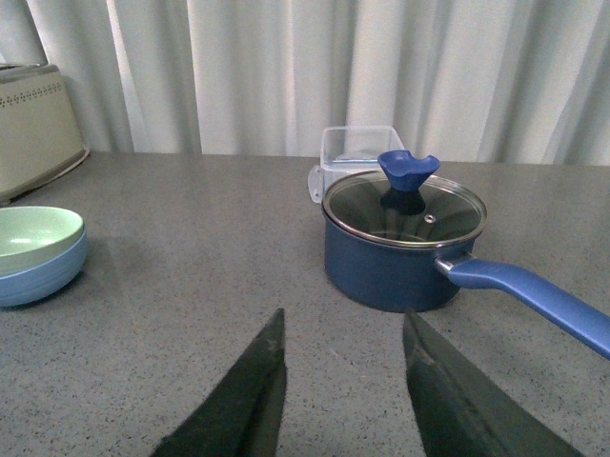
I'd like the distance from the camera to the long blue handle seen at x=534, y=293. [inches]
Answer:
10.3 inches.
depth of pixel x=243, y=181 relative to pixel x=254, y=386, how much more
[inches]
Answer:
23.5 inches.
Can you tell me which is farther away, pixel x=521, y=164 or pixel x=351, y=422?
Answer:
Pixel x=521, y=164.
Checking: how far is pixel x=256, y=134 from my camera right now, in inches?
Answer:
30.9 inches.
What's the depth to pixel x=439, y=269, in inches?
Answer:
13.3 inches.
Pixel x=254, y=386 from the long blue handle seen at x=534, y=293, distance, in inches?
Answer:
10.1 inches.
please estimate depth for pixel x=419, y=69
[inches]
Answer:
27.5 inches.
